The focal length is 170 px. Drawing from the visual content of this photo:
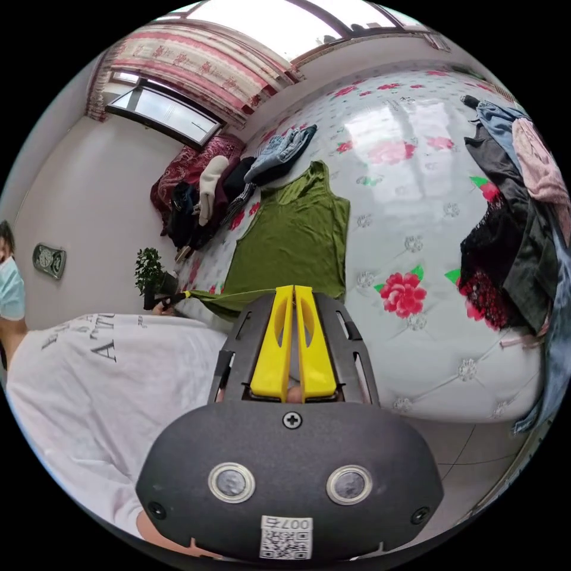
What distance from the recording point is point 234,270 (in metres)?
0.620

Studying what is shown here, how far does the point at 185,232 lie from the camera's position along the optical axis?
0.885m

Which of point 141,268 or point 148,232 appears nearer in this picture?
point 141,268

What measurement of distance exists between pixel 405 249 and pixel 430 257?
47 mm

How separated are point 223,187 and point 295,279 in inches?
26.78

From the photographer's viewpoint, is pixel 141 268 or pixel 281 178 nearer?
pixel 281 178

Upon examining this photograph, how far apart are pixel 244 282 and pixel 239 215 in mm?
437

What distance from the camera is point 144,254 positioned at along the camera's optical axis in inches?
40.22

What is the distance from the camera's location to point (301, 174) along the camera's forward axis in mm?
514

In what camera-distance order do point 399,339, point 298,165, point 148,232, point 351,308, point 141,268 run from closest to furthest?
point 399,339 < point 351,308 < point 298,165 < point 141,268 < point 148,232

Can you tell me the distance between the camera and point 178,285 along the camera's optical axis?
1.289 m

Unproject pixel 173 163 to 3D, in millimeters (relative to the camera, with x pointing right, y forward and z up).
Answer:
(-1102, 1127, 1269)

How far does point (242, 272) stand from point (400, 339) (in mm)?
505

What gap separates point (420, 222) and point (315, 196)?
295mm

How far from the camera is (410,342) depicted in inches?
8.07

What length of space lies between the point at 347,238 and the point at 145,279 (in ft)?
4.841

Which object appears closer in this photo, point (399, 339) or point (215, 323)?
point (399, 339)

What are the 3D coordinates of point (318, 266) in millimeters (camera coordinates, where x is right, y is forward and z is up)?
(73, 362, 57)

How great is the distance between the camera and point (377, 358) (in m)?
0.232

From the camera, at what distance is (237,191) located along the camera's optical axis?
0.742 metres

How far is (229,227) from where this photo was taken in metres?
0.826

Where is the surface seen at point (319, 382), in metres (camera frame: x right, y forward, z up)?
(0.014, 0.062, -0.036)

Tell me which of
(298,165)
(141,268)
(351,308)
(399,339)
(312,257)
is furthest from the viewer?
(141,268)
